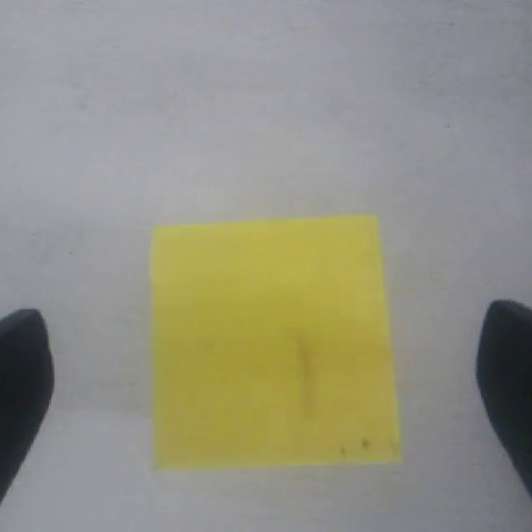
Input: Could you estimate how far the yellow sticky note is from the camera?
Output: 14.4cm
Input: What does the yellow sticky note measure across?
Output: 6.3cm
